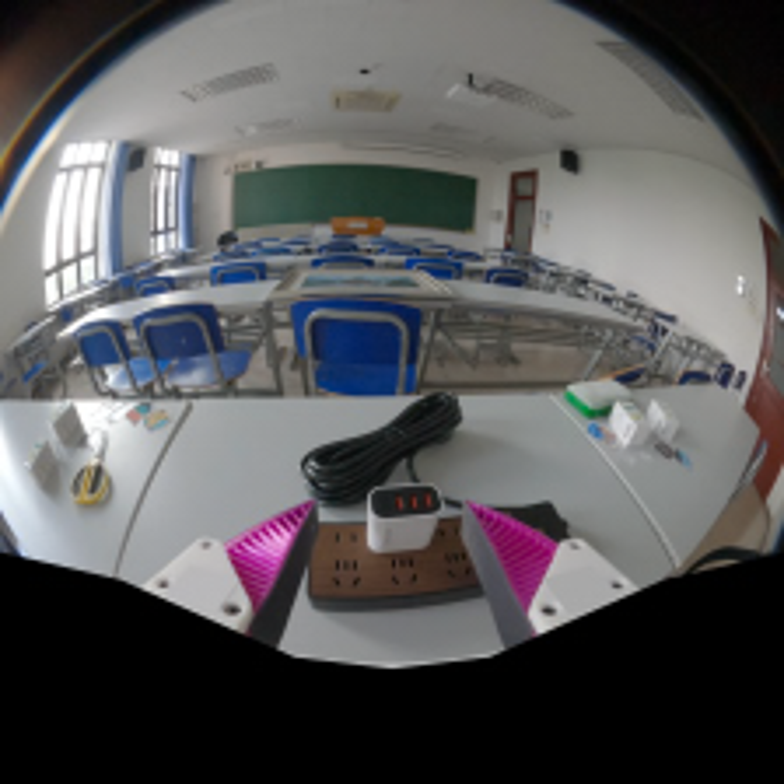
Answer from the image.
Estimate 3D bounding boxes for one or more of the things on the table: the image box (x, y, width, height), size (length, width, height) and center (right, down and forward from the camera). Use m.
coiled black cable: [301, 392, 161, 112]; [0.194, 0.061, 0.048]; [-0.001, 0.063, 0.328] m

